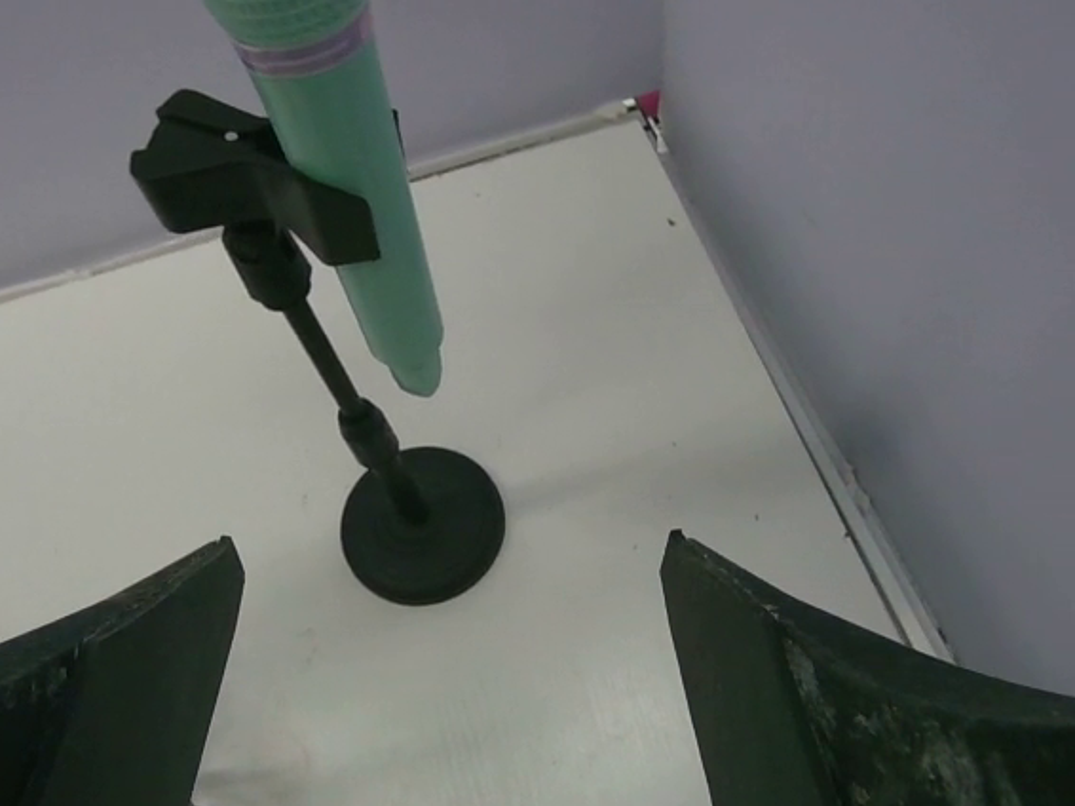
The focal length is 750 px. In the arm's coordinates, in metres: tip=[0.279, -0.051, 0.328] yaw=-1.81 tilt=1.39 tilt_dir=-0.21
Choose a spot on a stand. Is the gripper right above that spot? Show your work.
Stand: pixel (422, 527)
Spot straight below the gripper: (557, 766)
Gap right in the picture ≈ -0.078 m
Gap up in the picture ≈ 0.145 m
Picture right, in the arm's axes = (cos(yaw), sin(yaw)) = (cos(-1.81), sin(-1.81)) = (-0.237, -0.972)
Picture up, in the arm's axes = (-sin(yaw), cos(yaw)) = (0.972, -0.237)
Move = gap right × picture right + gap up × picture up = -0.078 × (-0.237, -0.972) + 0.145 × (0.972, -0.237) = (0.159, 0.041) m
Goal = tip + move = (0.279, -0.051) + (0.159, 0.041) = (0.438, -0.010) m
Distance to move = √(0.159² + 0.041²) = 0.164 m
Lined up (within 0.02 m)? 0.164 ≥ 0.02, so no
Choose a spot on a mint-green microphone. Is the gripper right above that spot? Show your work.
Mint-green microphone: pixel (308, 52)
Spot straight below the gripper: (557, 766)
Gap right in the picture ≈ -0.029 m
Gap up in the picture ≈ 0.115 m
Picture right, in the arm's axes = (cos(yaw), sin(yaw)) = (cos(-1.81), sin(-1.81)) = (-0.237, -0.972)
Picture up, in the arm's axes = (-sin(yaw), cos(yaw)) = (0.972, -0.237)
Move = gap right × picture right + gap up × picture up = -0.029 × (-0.237, -0.972) + 0.115 × (0.972, -0.237) = (0.119, 0.001) m
Goal = tip + move = (0.279, -0.051) + (0.119, 0.001) = (0.398, -0.050) m
Distance to move = √(0.119² + 0.001²) = 0.119 m
Lined up (within 0.02 m)? 0.119 ≥ 0.02, so no
